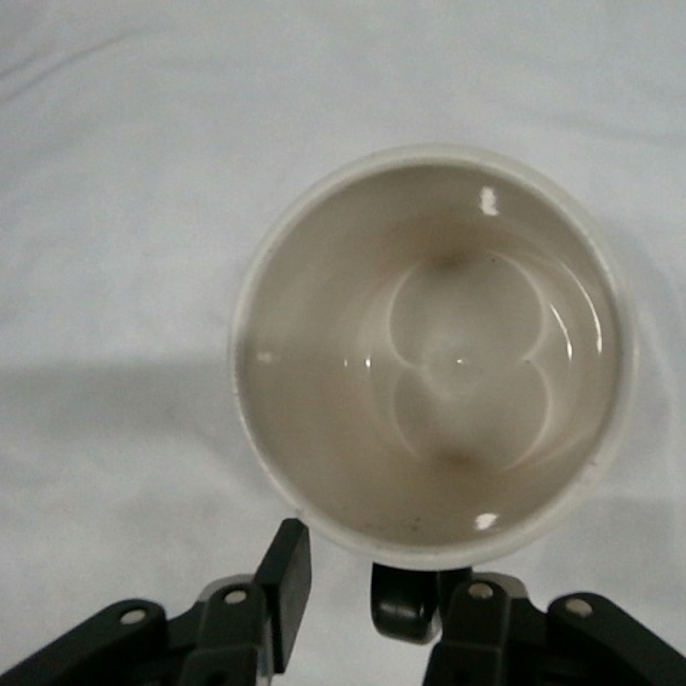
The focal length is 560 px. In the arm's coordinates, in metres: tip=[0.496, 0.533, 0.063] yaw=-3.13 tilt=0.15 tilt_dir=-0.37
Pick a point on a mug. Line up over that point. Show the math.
Mug: pixel (433, 350)
Where the gripper would land: (371, 546)
Offset right in the image ≈ 0.016 m
Offset up in the image ≈ 0.056 m
Image right, in the arm's axes = (cos(yaw), sin(yaw)) = (cos(-3.13), sin(-3.13)) = (-1.000, -0.012)
Image up, in the arm's axes = (-sin(yaw), cos(yaw)) = (0.012, -1.000)
Move = offset right × image right + offset up × image up = 0.016 × (-1.000, -0.012) + 0.056 × (0.012, -1.000) = (-0.015, -0.056) m
Goal = tip + move = (0.496, 0.533) + (-0.015, -0.056) = (0.481, 0.477) m
Distance to move = √((-0.015)² + (-0.056)²) = 0.058 m
Already lined up (within 0.02 m)? 0.058 ≥ 0.02, so no
